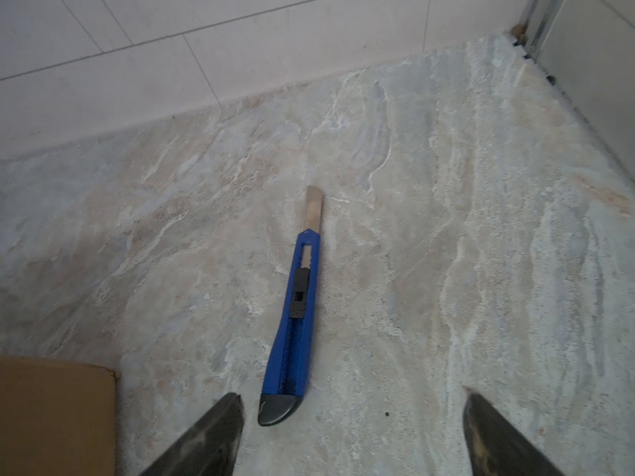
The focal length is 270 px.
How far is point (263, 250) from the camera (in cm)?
27.4
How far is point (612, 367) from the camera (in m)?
0.202
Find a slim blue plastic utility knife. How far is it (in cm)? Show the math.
Location: (285, 379)
Opposite edges: (277, 423), (322, 194)
Size in the image = √((322 - 277)² + (423 - 194)²) = 233 px
Real size ≈ 19.9 cm
Distance from the camera = focal length · real size / size in the image = 270 · 19.9 / 233 = 23.1 cm
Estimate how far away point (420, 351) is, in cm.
22.0
